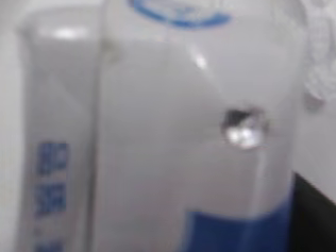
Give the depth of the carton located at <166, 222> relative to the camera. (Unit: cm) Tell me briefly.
The camera sees the carton located at <166, 222> at a depth of 6.2 cm.

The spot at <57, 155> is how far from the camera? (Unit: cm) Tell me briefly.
From where the picture was taken, the spot at <57, 155> is about 6.1 cm away.

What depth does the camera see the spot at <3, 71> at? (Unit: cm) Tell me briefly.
From where the picture was taken, the spot at <3, 71> is about 15.5 cm away.

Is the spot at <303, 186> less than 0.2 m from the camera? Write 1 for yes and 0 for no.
1

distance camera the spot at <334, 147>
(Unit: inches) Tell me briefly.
The spot at <334, 147> is at a depth of 6.6 in.

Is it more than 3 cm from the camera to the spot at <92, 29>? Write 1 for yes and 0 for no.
1

